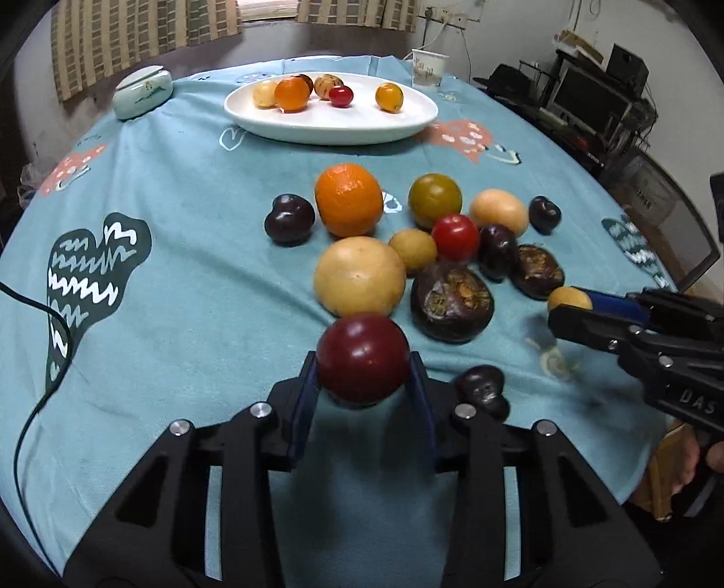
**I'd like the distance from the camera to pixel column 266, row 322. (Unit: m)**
0.135 meters or so.

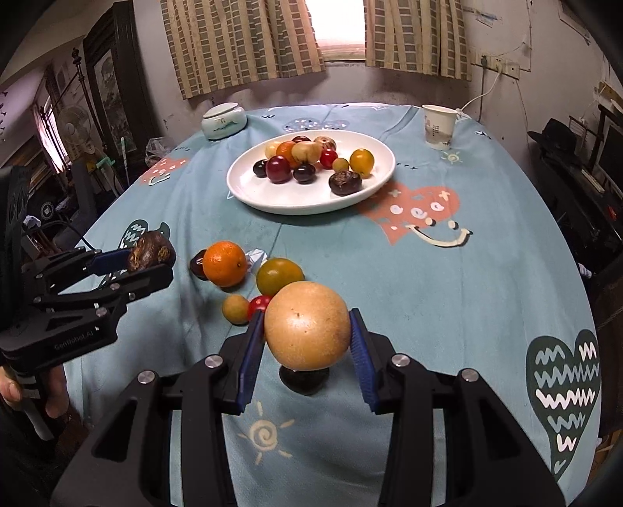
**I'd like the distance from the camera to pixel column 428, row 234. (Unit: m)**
0.246 meters or so.

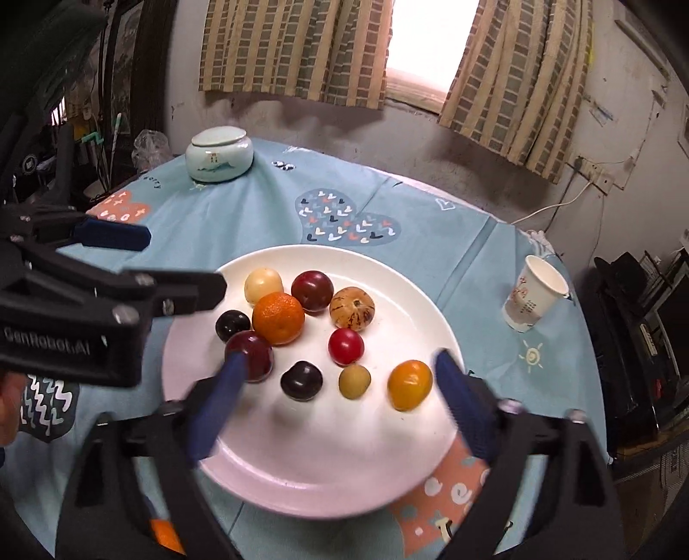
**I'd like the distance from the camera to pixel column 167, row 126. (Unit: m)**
1.120 meters or so.

